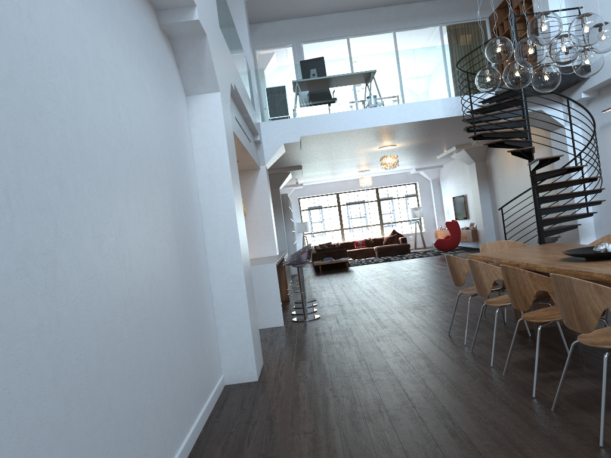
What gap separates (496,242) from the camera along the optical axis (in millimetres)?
6202

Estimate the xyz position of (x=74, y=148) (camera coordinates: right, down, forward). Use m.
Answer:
(-0.93, -0.33, 2.14)

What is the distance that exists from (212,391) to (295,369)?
96cm

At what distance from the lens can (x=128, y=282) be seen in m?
2.56

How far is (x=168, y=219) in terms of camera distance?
3471 millimetres

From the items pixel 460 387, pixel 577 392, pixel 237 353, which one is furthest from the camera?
pixel 237 353

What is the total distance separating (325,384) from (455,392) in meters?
1.06

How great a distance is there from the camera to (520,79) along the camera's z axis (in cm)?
433

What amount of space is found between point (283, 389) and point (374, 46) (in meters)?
10.4

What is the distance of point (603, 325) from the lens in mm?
4944

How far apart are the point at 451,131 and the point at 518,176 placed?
99.6 inches

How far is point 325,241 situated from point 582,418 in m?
17.9

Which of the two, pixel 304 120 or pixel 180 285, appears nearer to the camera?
pixel 180 285

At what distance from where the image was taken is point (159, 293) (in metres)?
3.04

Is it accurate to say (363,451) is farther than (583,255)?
No

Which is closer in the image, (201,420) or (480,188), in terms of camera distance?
(201,420)

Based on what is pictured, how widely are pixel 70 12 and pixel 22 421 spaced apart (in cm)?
167

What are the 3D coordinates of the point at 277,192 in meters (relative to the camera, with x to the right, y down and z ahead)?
(-0.79, -1.02, 15.01)

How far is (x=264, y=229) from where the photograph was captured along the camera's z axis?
9807 millimetres

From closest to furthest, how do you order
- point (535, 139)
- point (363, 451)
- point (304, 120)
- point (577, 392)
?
point (363, 451) < point (577, 392) < point (304, 120) < point (535, 139)

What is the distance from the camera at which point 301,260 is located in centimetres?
733

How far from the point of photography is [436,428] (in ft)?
10.1

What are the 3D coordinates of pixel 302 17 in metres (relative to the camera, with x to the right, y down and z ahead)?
(-0.08, -5.09, 12.72)
